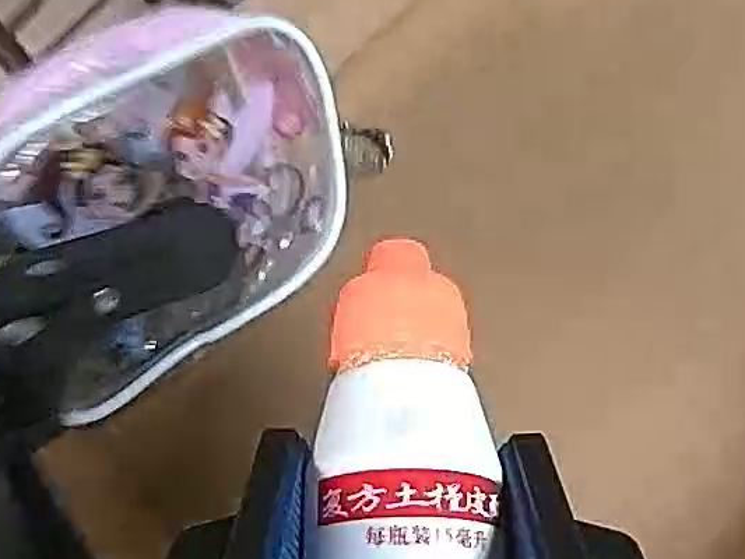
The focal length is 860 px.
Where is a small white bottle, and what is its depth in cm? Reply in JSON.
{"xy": [407, 541], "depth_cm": 9.8}
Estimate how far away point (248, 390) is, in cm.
20.5
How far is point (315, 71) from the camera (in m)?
0.179
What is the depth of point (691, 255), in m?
0.186
